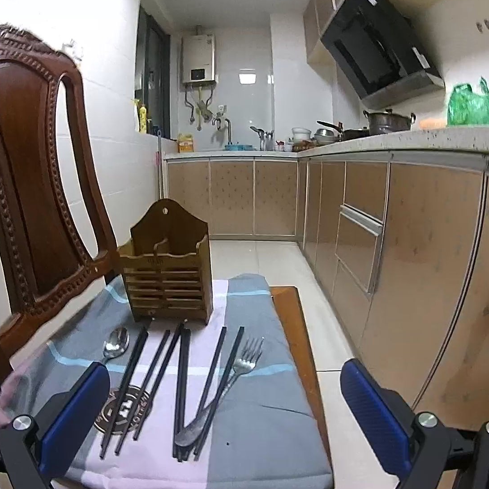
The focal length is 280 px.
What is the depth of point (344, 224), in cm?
109.1
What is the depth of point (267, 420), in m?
0.262
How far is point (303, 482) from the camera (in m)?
0.194
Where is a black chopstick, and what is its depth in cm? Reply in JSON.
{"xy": [137, 350], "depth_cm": 39.9}
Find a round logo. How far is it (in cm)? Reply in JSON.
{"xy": [124, 419], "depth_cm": 27.3}
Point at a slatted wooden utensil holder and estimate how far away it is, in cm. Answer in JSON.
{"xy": [167, 253], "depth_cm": 45.3}
